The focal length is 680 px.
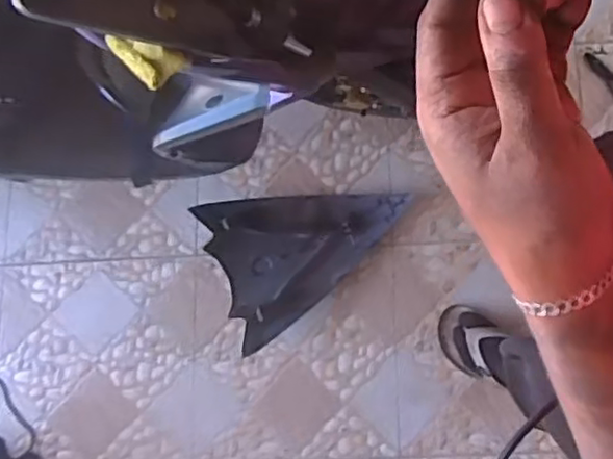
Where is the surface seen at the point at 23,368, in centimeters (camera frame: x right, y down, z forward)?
(-52.9, 25.9, 149.5)

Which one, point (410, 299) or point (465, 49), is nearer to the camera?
point (465, 49)

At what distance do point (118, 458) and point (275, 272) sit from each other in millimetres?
449

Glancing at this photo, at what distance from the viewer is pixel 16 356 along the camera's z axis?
1504mm

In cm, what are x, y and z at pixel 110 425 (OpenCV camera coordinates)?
(-35.2, 36.1, 143.9)

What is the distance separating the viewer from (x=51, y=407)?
1464 millimetres

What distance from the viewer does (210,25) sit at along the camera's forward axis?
69.6cm

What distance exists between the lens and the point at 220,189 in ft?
4.72

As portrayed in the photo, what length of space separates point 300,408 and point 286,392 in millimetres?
39

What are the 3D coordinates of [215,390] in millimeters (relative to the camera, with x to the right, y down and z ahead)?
(-158, 300, 1403)

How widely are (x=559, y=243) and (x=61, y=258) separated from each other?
4.586ft

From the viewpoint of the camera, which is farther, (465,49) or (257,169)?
(257,169)

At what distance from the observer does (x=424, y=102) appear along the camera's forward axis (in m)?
0.26

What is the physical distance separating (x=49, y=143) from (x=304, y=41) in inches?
21.16

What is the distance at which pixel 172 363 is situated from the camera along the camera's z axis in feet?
4.66

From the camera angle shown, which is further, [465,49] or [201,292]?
[201,292]

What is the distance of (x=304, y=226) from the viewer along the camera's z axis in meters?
1.36

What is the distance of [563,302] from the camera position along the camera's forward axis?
25.4 cm

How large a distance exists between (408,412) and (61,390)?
66.8cm

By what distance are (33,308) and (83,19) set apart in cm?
99.7

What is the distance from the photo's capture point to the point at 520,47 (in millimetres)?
217
